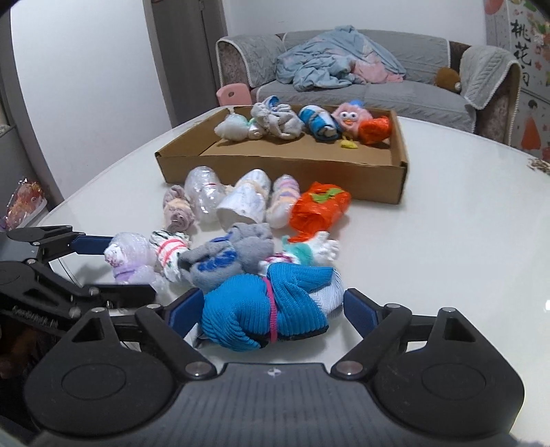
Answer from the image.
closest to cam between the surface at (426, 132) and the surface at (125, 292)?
surface at (125, 292)
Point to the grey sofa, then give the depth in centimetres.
(361, 89), 109.0 centimetres
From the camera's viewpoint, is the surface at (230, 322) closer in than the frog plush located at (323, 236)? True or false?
can't see any frog plush
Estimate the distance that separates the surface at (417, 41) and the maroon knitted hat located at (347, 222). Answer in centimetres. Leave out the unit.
no maroon knitted hat visible
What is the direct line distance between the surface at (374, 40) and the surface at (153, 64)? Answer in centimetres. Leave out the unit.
141.7
